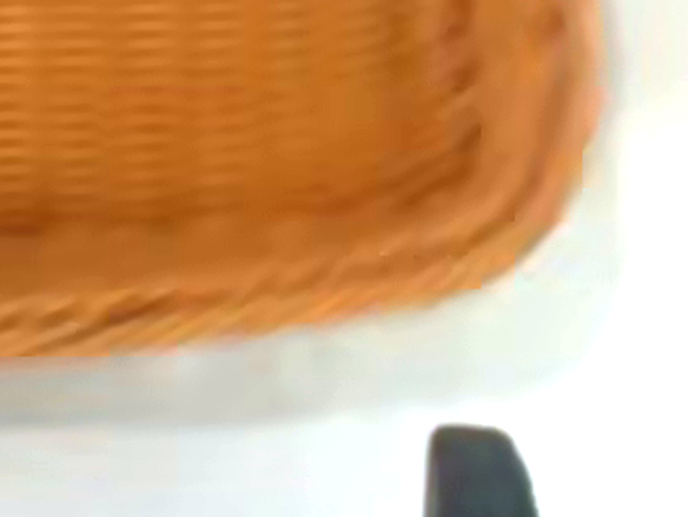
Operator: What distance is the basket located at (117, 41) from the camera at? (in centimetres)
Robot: About 41.2 cm
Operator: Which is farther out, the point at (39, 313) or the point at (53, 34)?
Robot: The point at (53, 34)
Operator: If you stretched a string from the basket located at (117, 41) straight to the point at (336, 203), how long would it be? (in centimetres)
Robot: About 9.6 cm
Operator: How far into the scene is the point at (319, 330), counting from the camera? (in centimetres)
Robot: About 38.0 cm
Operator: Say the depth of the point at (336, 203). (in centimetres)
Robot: About 38.0 cm
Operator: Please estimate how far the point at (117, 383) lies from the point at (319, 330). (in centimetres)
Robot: About 6.4 cm
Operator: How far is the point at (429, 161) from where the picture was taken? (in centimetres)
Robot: About 37.7 cm
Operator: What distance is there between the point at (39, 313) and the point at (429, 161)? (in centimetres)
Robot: About 14.7 cm
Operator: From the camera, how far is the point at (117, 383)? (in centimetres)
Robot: About 38.8 cm
